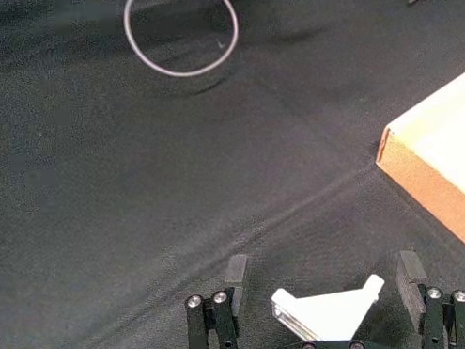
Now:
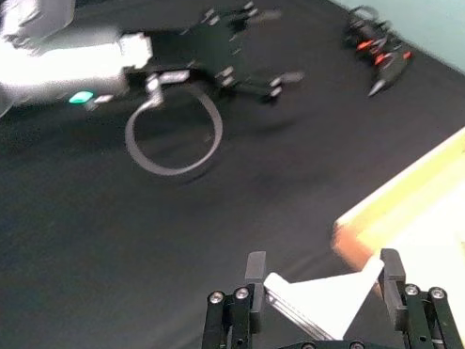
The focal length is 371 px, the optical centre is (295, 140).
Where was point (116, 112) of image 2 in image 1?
[114, 19]
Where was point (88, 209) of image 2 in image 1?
[83, 121]
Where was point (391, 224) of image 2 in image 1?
[442, 140]
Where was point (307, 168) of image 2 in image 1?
[339, 80]
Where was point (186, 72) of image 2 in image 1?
out of view
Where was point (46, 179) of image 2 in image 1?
[33, 88]
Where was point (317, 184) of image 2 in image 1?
[351, 97]
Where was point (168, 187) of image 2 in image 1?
[176, 98]
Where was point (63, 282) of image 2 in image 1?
[54, 199]
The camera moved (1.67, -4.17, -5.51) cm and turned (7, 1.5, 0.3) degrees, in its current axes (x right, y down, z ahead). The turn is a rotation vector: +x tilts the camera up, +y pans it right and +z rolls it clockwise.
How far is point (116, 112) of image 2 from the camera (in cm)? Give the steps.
Same point in image 1: (114, 19)
Lens distortion: small
Corrected for the turn = (114, 19) rotated by (-7, -1.5, -0.3) degrees = (107, 67)
Disparity in y = 67 - 112 = -45 px
Pixels from centre = 67 - 140 = -73 px
Depth = (focal length * move down - pixels from centre * move ahead) / disparity = (371 * (-4.17) - (-73) * (-5.51)) / (-45) = (-1547.07 - 402.23) / (-45) = -1949.3 / (-45) = 43.3 cm
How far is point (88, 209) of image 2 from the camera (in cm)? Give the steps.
Same point in image 1: (83, 121)
Lens distortion: small
Corrected for the turn = (83, 121) rotated by (-7, -1.5, -0.3) degrees = (70, 168)
Disparity in y = 168 - 209 = -41 px
Pixels from centre = 168 - 140 = 28 px
Depth = (focal length * move down - pixels from centre * move ahead) / disparity = (371 * (-4.17) - 28 * (-5.51)) / (-41) = (-1547.07 - (-154.28)) / (-41) = -1392.79 / (-41) = 34.0 cm
